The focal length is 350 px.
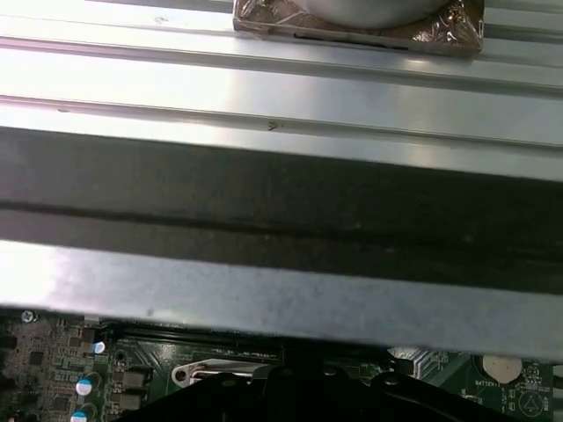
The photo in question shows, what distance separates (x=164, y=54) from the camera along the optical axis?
225 millimetres

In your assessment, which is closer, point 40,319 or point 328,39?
point 40,319

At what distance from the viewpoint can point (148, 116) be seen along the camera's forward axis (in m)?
0.22

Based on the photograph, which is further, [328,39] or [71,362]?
[328,39]

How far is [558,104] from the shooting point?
22.5 centimetres

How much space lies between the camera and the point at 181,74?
22.3cm

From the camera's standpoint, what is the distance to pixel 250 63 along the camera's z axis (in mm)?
225

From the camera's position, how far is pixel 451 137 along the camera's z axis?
220 millimetres

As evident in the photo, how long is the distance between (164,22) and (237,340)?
205mm

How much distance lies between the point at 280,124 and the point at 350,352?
0.14m

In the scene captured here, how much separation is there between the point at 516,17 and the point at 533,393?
9.23 inches

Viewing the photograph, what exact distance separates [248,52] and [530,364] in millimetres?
241

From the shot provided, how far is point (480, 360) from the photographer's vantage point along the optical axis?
175 millimetres

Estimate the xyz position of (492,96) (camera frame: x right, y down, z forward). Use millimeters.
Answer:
(139, -77, 225)

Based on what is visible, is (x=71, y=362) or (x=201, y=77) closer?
(x=71, y=362)

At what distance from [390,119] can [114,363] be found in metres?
0.21

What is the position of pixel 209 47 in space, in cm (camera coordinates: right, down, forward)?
(-4.5, -10.8, 22.5)

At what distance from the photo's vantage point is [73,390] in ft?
0.57

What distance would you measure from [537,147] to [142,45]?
0.26 metres

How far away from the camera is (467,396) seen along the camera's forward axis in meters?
0.18

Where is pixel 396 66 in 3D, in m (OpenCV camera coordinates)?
(0.076, -0.096, 0.225)
